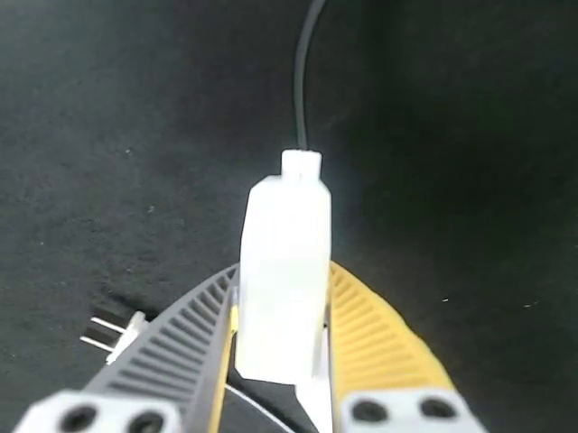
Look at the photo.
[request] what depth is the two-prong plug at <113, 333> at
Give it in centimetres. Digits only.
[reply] 17.7
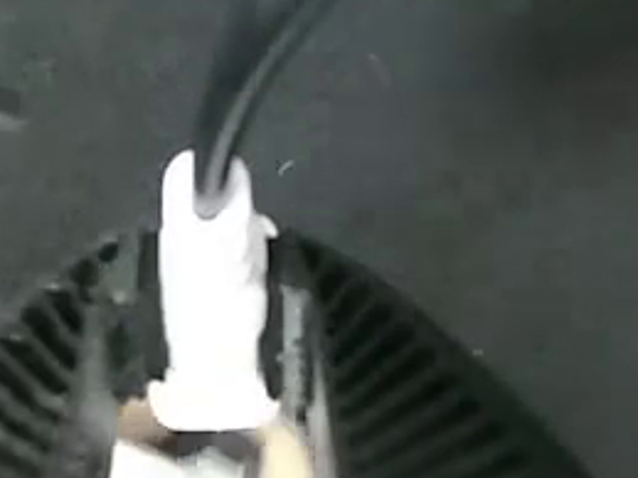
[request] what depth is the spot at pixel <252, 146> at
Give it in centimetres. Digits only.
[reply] 19.1
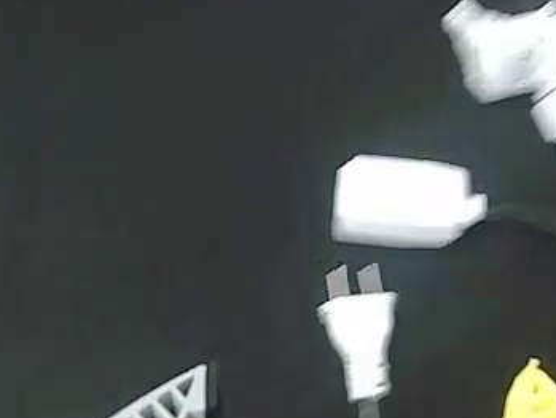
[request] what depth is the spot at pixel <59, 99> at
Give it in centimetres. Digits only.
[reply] 33.2
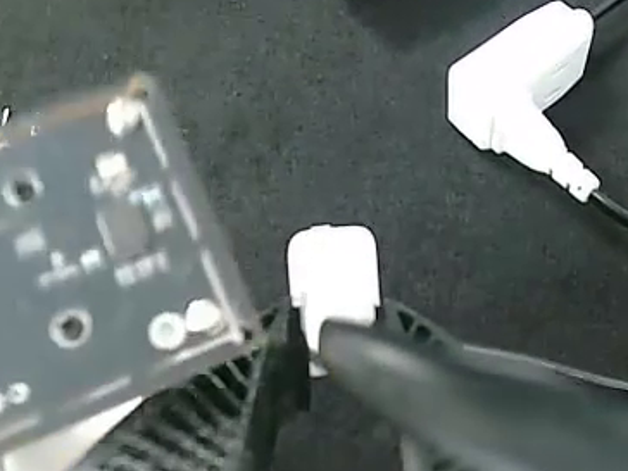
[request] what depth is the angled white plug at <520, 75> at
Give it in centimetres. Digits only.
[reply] 24.2
